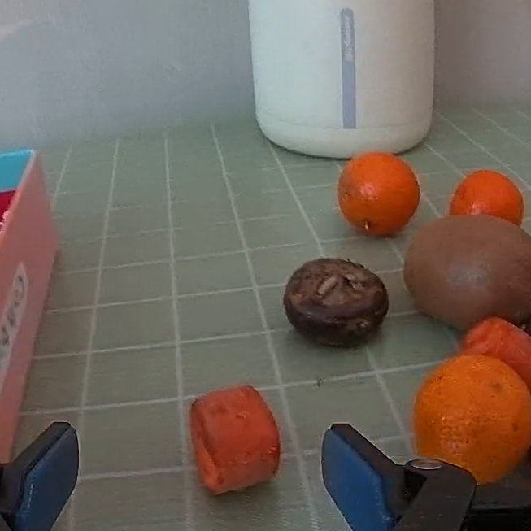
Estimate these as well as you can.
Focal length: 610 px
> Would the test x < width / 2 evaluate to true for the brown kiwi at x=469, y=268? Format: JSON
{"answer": "no"}
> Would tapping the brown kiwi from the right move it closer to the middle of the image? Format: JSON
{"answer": "yes"}
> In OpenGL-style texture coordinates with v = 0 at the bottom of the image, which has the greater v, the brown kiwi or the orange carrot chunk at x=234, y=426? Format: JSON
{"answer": "the brown kiwi"}
